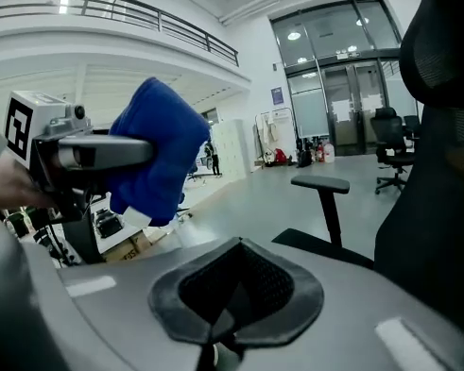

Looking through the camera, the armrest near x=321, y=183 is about 0.48m away.
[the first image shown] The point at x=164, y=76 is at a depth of 2.33m.
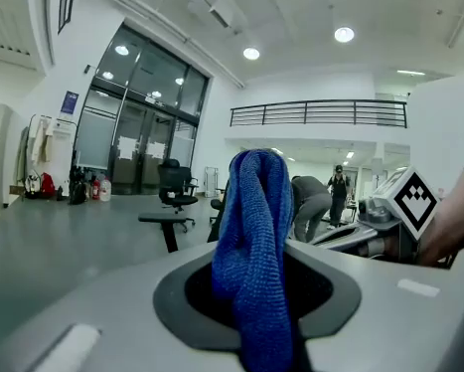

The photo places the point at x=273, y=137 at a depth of 4.57m.
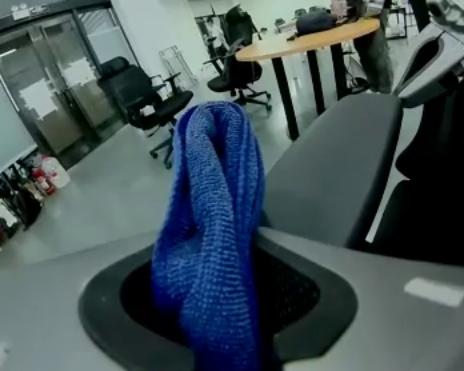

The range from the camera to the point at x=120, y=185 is 1.91m.
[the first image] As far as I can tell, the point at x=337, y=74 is 2.40m from the camera.
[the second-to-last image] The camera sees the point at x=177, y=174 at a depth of 2.81m.
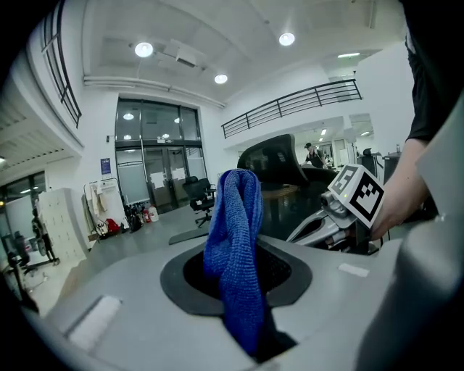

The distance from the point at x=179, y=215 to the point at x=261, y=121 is 4.68m.
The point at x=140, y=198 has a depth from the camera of 2.95m.
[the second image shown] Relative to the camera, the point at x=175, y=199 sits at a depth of 2.46m.
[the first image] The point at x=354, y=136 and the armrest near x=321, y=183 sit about 3.88m from each other.
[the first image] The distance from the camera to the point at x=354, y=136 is 2.83m.
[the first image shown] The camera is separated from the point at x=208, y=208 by 2.58m.
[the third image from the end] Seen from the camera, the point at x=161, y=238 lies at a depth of 2.06m.
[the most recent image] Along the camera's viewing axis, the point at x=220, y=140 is 5.40m out.
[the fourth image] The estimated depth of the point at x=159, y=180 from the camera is 3.50m.
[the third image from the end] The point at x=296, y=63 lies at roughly 3.93m from the camera.
